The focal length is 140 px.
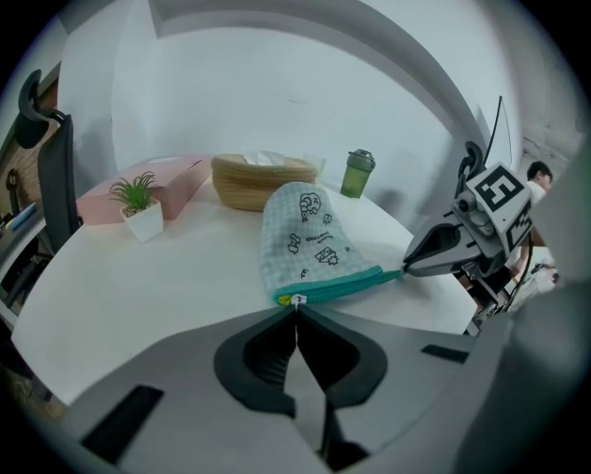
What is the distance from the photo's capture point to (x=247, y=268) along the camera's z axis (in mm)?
156

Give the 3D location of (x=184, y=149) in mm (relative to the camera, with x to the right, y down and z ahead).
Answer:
(-440, -349, 425)

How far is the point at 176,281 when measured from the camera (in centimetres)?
11.9

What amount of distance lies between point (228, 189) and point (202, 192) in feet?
0.38

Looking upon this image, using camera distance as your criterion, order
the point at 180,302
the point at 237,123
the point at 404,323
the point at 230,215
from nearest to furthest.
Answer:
the point at 180,302 → the point at 404,323 → the point at 230,215 → the point at 237,123

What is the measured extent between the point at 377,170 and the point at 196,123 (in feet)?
2.82

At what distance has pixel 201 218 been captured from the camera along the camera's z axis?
21.7 centimetres

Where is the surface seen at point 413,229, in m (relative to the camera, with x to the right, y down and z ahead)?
(1.058, -0.066, 1.057)

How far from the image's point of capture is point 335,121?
0.48 meters

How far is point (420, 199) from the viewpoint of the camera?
852mm

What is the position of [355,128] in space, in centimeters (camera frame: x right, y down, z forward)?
(26.5, -48.0, 51.1)

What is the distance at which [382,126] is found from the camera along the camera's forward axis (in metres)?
0.51

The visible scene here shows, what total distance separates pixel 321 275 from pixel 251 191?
18.5 cm

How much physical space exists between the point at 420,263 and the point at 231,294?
0.23m

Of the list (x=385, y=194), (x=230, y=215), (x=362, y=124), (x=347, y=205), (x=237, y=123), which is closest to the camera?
(x=230, y=215)

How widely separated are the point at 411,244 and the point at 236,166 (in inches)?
11.65

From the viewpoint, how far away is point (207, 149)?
45.3 cm

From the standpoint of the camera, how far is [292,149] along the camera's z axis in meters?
0.53

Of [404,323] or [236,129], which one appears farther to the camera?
[236,129]

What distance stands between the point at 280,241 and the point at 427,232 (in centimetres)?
21.6

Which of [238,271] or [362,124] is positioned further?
[362,124]

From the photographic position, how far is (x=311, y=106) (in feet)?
1.42

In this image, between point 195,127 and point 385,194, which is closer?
point 195,127
